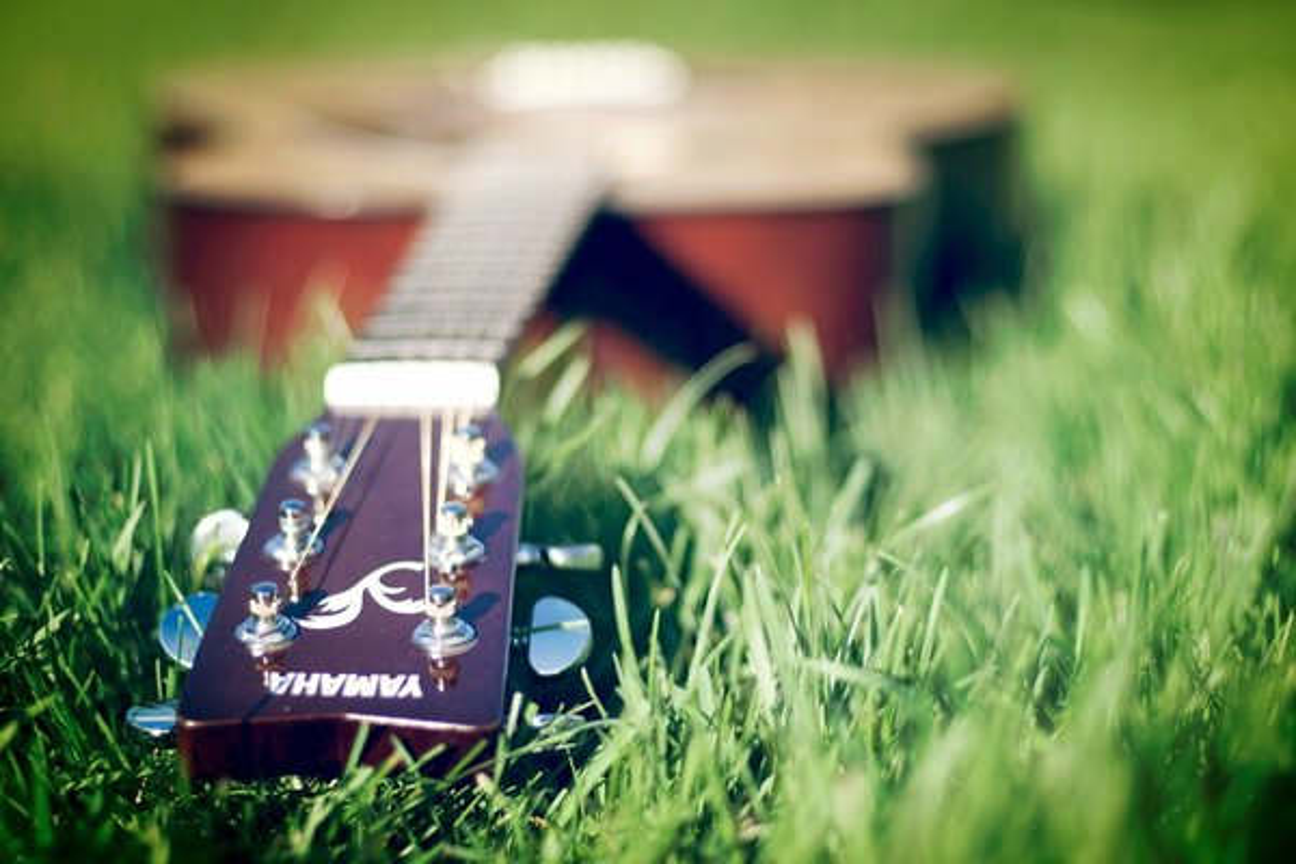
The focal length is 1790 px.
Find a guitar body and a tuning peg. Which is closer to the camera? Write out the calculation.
Guitar body: at (675, 173), depth: about 70.5 cm
Tuning peg: at (560, 556), depth: about 47.7 cm
Depths: 47.7 < 70.5
Closer: tuning peg
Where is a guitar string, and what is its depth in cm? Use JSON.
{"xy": [426, 495], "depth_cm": 47.6}
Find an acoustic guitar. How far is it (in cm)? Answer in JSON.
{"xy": [422, 376], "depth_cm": 51.8}
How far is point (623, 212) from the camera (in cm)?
67.2
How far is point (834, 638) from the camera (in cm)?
45.7
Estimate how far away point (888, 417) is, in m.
0.69
